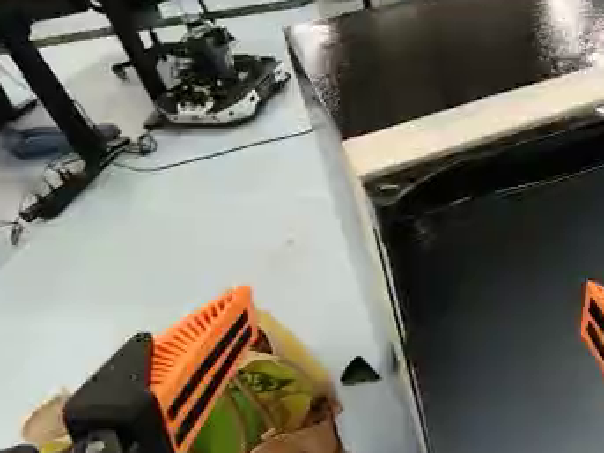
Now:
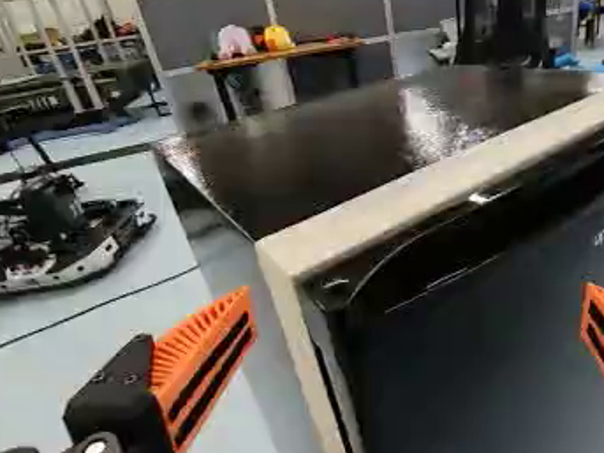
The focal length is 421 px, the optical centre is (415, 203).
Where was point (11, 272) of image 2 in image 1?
[181, 107]
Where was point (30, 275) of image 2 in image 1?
[195, 112]
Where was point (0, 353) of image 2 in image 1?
[174, 171]
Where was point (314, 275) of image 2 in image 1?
[374, 178]
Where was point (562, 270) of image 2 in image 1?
[595, 208]
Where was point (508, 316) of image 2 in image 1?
[530, 235]
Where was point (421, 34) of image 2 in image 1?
out of view
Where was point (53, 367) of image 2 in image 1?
[210, 189]
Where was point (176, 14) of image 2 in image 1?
out of view
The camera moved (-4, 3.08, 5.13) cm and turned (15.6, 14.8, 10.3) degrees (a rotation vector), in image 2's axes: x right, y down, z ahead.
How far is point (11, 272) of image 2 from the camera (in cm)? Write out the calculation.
Match in image 1: (181, 107)
Lens distortion: too large to triangulate
Depth ≈ 164.9 cm
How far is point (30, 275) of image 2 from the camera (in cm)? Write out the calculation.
Match in image 1: (195, 112)
Lens distortion: small
Without the rotation = (195, 112) rotated by (-15.6, -14.8, -10.3) degrees = (29, 281)
Disparity in y = 281 - 275 = 6 px, too small to triangulate
Depth ≈ 162.5 cm
